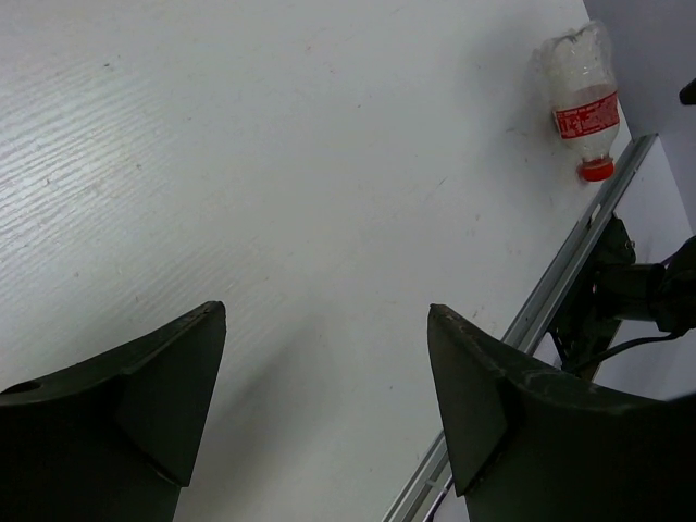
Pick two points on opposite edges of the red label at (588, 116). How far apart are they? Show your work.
Real size: about 2.9 cm
Endpoints: (585, 105), (594, 132)
Apparent size = sqrt((594 - 585)^2 + (132 - 105)^2) = 28 px
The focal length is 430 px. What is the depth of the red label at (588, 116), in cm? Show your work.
Depth = focal length * real size / apparent size = 430 * 2.9 / 28 = 44.5 cm
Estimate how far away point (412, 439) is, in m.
0.333
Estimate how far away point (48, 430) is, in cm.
6.2
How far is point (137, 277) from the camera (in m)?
0.227
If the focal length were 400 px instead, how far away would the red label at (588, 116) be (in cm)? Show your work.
Depth = focal length * real size / apparent size = 400 * 2.9 / 28 = 41.4 cm
